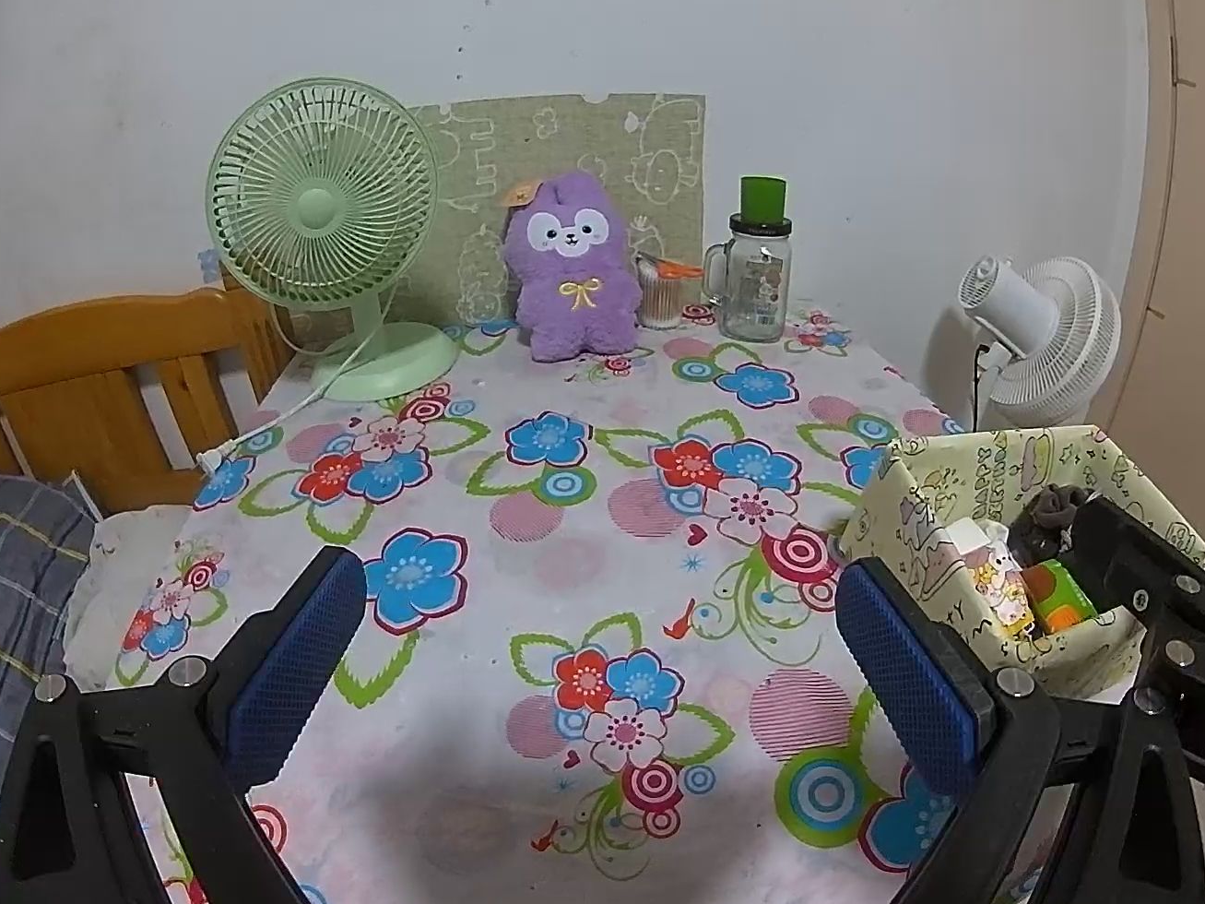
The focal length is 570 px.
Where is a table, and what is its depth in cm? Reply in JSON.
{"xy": [592, 558], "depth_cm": 35.8}
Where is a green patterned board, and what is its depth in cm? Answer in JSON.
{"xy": [583, 152], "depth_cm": 65.0}
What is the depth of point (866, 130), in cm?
67.5
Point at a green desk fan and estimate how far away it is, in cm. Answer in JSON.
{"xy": [326, 217], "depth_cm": 42.0}
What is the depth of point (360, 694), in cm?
26.2
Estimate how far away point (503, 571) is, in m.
0.35
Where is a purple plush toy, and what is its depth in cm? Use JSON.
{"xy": [575, 274], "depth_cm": 59.4}
